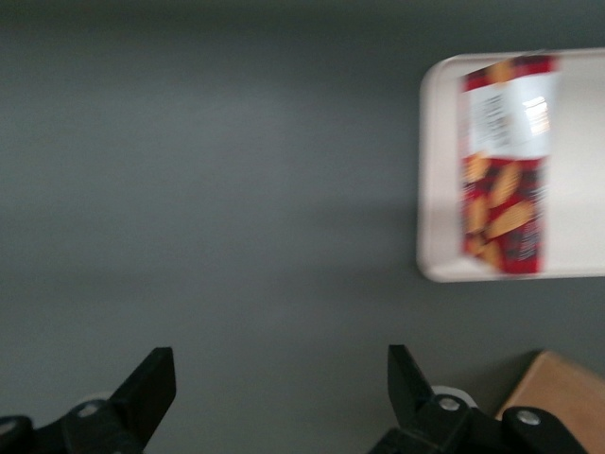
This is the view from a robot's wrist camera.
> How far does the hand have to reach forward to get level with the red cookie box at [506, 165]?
Around 29.7 cm.
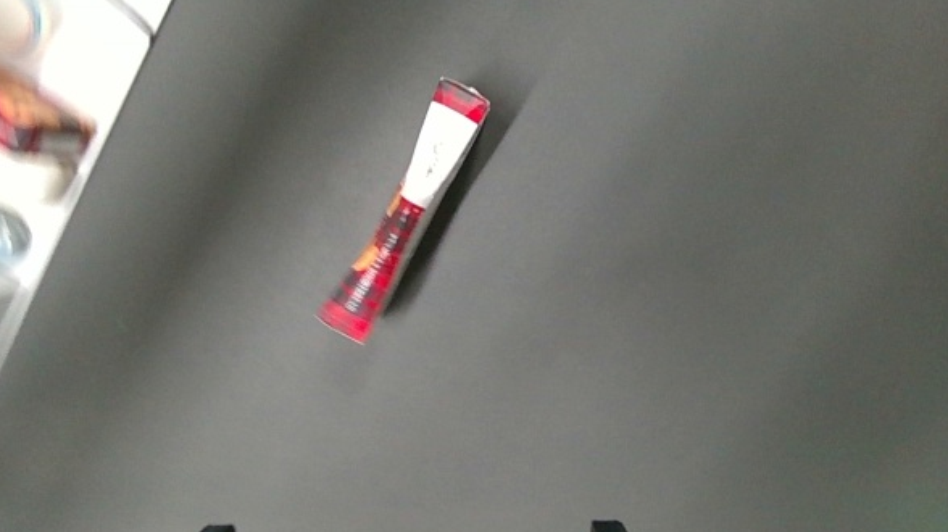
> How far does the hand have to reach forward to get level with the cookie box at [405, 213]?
Around 32.4 cm.
